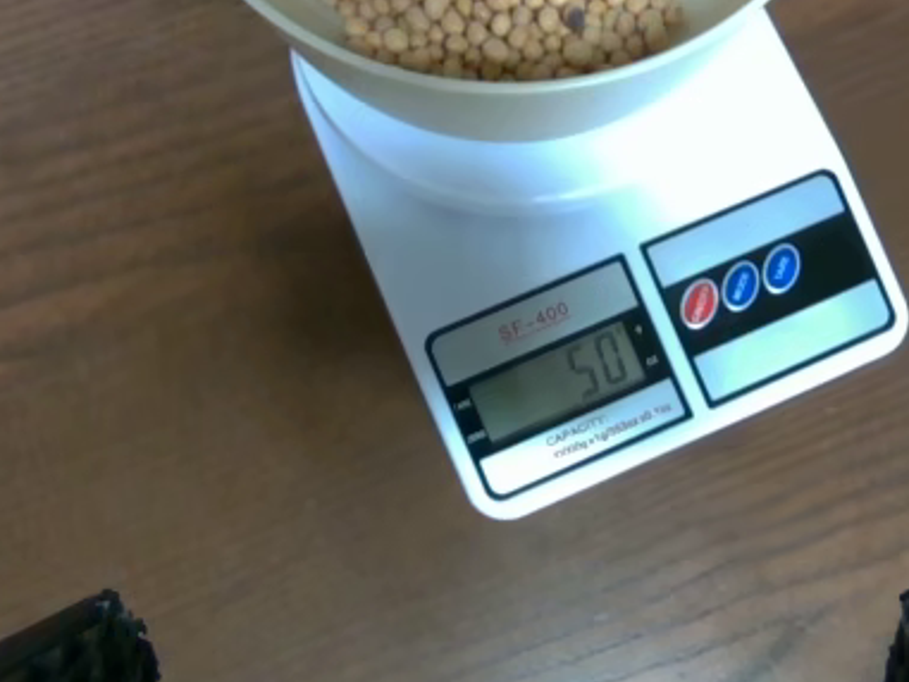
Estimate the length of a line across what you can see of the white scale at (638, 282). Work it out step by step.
True size ≈ 15.0 cm
Opposite edges: (385, 297), (818, 115)
Apparent size = √((818 - 385)² + (297 - 115)²) = 470 px
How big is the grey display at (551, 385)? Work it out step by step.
True size ≈ 5.1 cm
Opposite edges: (482, 416), (633, 350)
Apparent size = √((633 - 482)² + (416 - 350)²) = 165 px
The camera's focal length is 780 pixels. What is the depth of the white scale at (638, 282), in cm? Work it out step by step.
Distance from the camera = focal length · true size / apparent size = 780 · 15.0 / 470 = 24.9 cm
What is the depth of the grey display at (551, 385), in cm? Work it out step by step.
Distance from the camera = focal length · true size / apparent size = 780 · 5.1 / 165 = 24.1 cm
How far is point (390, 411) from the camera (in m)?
0.256
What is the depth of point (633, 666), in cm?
24.6
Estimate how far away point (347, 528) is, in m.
0.250
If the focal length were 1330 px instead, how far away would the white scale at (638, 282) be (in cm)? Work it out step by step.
Distance from the camera = focal length · true size / apparent size = 1330 · 15.0 / 470 = 42.4 cm
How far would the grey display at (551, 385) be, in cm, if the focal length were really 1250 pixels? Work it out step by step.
Distance from the camera = focal length · true size / apparent size = 1250 · 5.1 / 165 = 38.6 cm
